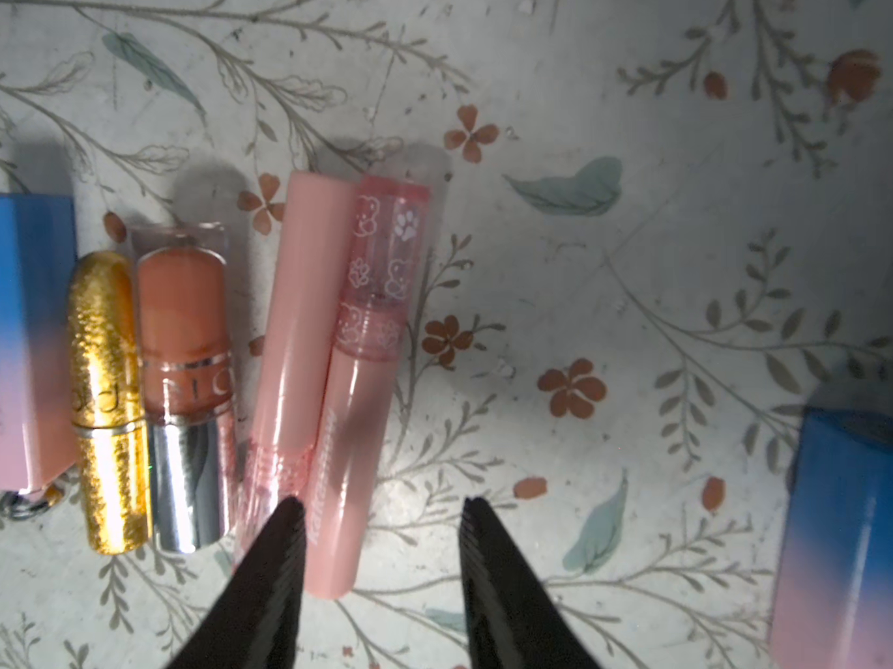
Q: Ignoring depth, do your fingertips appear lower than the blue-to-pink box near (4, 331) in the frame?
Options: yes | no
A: yes
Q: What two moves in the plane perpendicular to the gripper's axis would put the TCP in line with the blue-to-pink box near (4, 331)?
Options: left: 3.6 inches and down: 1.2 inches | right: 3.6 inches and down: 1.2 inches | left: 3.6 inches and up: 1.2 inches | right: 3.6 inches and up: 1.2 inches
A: left: 3.6 inches and up: 1.2 inches
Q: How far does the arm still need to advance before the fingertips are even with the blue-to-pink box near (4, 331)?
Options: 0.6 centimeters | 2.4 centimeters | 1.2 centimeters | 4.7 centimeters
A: 2.4 centimeters
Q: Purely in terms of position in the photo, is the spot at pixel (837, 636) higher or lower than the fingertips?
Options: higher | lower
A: lower
